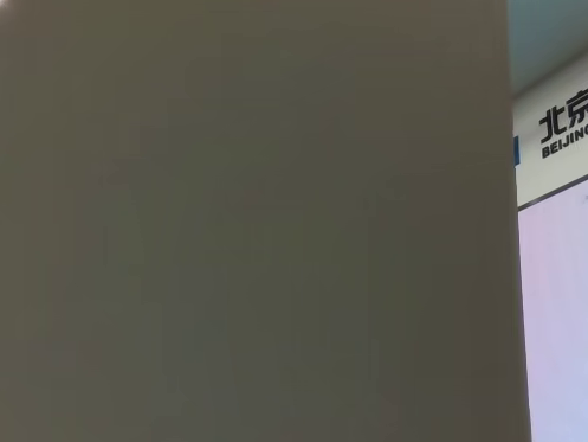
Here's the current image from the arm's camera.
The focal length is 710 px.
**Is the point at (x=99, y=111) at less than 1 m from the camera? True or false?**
true

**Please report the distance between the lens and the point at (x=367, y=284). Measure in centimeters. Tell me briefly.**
From where the picture was taken, the point at (x=367, y=284) is about 47.2 cm away.

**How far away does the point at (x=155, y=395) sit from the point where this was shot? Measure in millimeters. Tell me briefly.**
The range from the camera to the point at (x=155, y=395) is 393 mm.

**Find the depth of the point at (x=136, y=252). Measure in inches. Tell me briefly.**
Measured from the camera, the point at (x=136, y=252) is 16.3 in away.

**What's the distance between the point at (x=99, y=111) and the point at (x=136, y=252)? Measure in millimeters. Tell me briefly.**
The point at (x=136, y=252) lies at a distance from the point at (x=99, y=111) of about 90 mm.

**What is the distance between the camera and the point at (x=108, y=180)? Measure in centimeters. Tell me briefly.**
The distance between the lens and the point at (x=108, y=180) is 42.2 cm.

